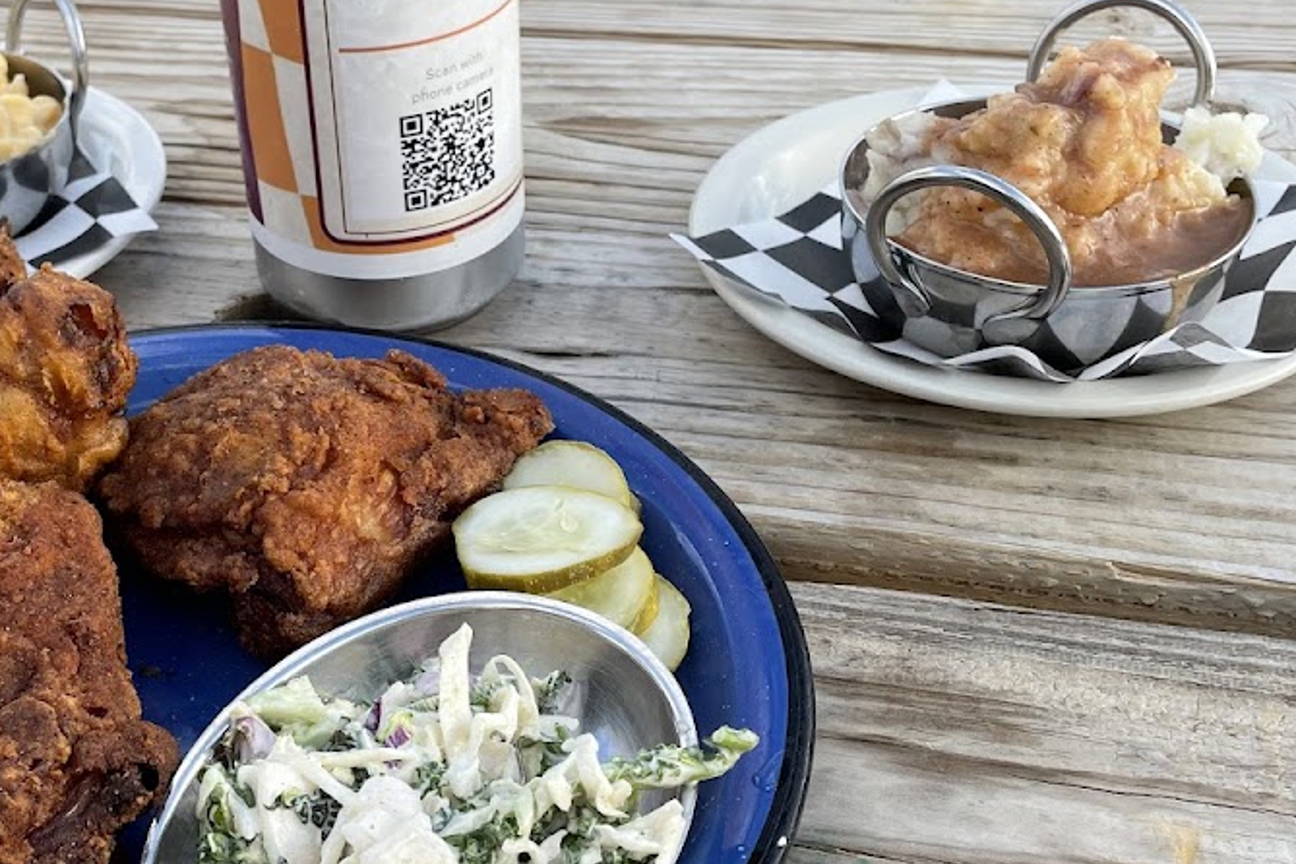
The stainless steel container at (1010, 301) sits 25.2 inches from the camera.
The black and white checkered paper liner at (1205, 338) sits 25.8 inches from the camera.
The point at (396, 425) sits 25.1 inches from the camera.
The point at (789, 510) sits 25.7 inches from the camera.
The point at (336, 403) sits 25.0 inches from the camera.
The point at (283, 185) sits 27.4 inches from the camera.
